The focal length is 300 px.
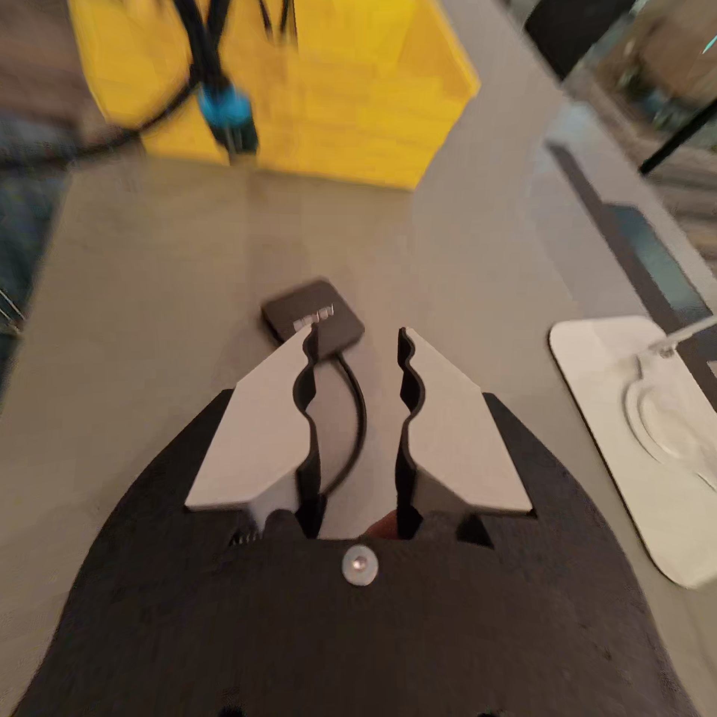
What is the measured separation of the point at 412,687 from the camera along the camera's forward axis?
0.125ft

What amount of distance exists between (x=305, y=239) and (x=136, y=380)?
0.569 feet

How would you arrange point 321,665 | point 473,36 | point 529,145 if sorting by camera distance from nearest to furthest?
point 321,665, point 529,145, point 473,36

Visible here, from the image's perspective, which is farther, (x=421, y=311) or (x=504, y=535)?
(x=421, y=311)

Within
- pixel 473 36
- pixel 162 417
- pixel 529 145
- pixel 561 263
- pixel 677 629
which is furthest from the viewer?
pixel 473 36

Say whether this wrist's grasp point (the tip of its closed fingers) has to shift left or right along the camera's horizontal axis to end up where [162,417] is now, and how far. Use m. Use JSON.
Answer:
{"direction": "left", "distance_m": 0.121}

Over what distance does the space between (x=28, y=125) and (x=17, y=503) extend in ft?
1.000

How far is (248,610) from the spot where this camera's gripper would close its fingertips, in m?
0.121

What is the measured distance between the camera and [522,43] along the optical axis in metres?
0.650

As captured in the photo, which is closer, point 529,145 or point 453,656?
point 453,656

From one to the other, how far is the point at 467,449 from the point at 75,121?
1795mm

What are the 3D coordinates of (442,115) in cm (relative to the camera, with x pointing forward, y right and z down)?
(26.5, 7.4, -21.4)

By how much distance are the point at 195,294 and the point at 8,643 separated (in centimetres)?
20.0

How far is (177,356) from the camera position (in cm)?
20.3

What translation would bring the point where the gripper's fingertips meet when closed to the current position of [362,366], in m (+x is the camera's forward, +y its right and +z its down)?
(0.082, 0.003, 0.021)

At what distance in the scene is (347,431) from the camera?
21.1cm

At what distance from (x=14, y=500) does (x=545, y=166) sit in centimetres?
63.7

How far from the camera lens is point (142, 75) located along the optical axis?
0.215 metres

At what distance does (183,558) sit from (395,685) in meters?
0.039

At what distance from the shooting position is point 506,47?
0.613 m

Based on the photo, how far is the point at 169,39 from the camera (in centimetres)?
19.7

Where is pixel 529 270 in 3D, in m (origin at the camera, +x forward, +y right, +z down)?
(0.332, 0.189, -0.097)

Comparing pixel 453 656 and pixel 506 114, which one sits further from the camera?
pixel 506 114

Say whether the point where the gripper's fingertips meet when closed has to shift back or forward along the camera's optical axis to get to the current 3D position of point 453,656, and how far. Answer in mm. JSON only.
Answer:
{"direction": "back", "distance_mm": 112}

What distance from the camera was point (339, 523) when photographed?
187 millimetres

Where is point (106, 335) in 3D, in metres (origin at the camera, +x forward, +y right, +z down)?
(0.197, -0.165, -0.015)

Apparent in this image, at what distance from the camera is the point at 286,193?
0.291m
